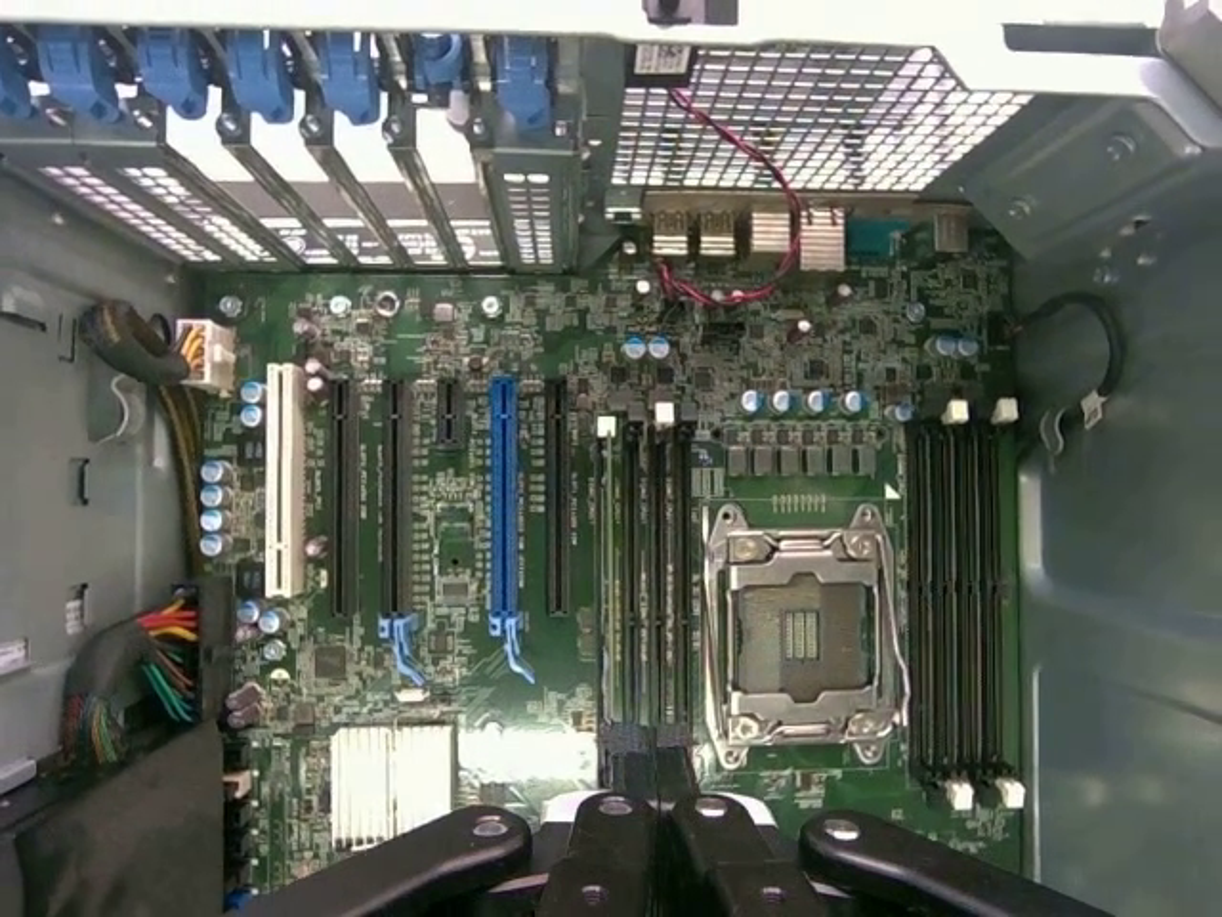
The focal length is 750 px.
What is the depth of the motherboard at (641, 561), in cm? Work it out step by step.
Real span ≈ 31.0 cm
Edge pixels: (233, 574), (1014, 551)
Span in the image = √((1014 - 233)² + (574 - 551)²) = 781 px
Depth = focal length · real span / span in the image = 750 · 31.0 / 781 = 29.8 cm
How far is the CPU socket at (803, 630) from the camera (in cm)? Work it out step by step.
Real span ≈ 8.3 cm
Edge pixels: (800, 530), (808, 742)
Span in the image = √((808 - 800)² + (742 - 530)²) = 212 px
Depth = focal length · real span / span in the image = 750 · 8.3 / 212 = 29.4 cm
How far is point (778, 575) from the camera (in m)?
0.29
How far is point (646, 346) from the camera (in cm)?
29.5
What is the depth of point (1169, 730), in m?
0.23
